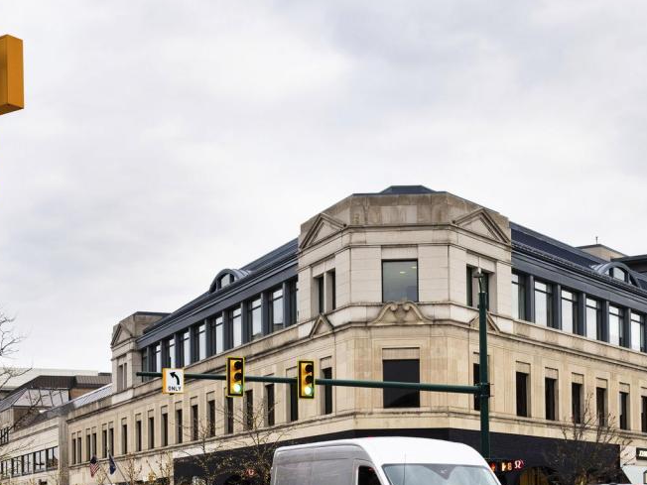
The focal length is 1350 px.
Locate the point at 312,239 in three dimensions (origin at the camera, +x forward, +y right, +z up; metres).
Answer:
(57.49, -0.47, 0.12)

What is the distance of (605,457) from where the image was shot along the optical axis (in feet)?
193

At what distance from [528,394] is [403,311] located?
307 inches

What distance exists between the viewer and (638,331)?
6772 cm

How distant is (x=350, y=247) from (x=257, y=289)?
1142cm

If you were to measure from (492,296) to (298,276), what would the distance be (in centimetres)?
890

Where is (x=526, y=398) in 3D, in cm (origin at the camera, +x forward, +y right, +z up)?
(5664, 860, -660)

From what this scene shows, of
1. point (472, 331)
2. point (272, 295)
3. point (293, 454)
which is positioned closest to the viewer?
point (293, 454)

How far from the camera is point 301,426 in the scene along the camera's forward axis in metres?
57.1

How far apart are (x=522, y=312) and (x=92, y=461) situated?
98.4 feet

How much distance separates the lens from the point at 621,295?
66428mm

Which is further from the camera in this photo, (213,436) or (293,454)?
(213,436)

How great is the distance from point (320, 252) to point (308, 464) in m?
36.6

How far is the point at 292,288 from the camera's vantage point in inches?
2391

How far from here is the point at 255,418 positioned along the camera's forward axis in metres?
61.4

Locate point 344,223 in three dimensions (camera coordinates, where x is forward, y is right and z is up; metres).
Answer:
(54.50, 0.87, 0.75)

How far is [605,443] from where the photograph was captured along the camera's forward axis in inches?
2337

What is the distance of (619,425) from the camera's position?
63.3 m

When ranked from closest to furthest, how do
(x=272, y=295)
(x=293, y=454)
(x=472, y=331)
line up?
(x=293, y=454) → (x=472, y=331) → (x=272, y=295)

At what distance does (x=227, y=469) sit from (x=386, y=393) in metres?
11.5

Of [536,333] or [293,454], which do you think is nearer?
[293,454]

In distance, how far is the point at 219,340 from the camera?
70.4m
